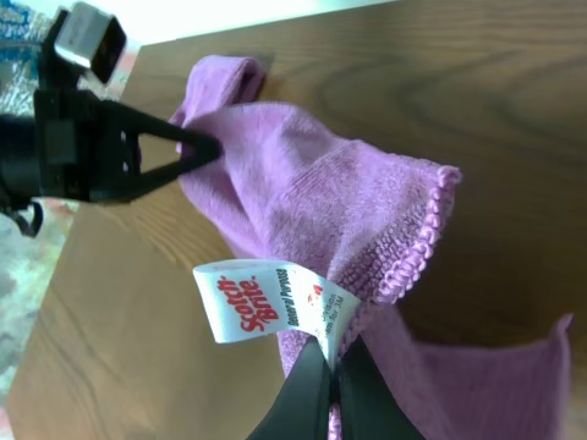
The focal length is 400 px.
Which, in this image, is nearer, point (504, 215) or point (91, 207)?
point (504, 215)

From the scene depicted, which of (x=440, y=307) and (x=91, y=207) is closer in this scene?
(x=440, y=307)

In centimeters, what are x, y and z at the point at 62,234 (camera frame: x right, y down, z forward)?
(-61.3, 3.7, 111.7)

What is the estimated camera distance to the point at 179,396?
1.542 feet

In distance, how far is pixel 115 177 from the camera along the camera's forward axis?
27.0cm

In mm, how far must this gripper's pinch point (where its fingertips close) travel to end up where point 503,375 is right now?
200

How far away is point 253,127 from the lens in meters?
0.285

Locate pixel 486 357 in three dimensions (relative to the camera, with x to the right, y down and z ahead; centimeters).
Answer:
(12.7, 9.0, 24.9)

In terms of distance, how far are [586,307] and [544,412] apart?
67mm

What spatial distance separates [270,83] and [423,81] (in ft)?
0.723

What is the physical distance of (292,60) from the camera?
48.5 centimetres

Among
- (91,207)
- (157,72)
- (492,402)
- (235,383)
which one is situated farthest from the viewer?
(91,207)

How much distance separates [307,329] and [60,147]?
21.1 centimetres

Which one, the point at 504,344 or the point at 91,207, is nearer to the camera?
the point at 504,344

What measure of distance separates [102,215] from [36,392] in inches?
13.61

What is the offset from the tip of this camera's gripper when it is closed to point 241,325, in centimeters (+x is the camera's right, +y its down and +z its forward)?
(-2.2, -0.6, 1.3)

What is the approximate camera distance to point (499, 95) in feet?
0.951

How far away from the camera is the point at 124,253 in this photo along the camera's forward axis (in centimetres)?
66.4

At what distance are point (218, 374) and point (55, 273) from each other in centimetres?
60.0

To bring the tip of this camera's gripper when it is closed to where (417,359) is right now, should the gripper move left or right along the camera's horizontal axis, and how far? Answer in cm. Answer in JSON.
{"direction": "right", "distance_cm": 7.8}

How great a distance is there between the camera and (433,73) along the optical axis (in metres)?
0.337

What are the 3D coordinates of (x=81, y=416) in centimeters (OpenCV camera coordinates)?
(-31.6, 29.5, 62.4)

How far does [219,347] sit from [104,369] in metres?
0.272

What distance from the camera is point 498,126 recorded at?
285 millimetres

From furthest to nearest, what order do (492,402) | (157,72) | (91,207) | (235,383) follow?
(91,207) → (157,72) → (235,383) → (492,402)

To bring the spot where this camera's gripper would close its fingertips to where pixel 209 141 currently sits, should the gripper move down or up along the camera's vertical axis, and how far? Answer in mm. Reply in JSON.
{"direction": "up", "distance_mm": 92}

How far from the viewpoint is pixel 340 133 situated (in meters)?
0.397
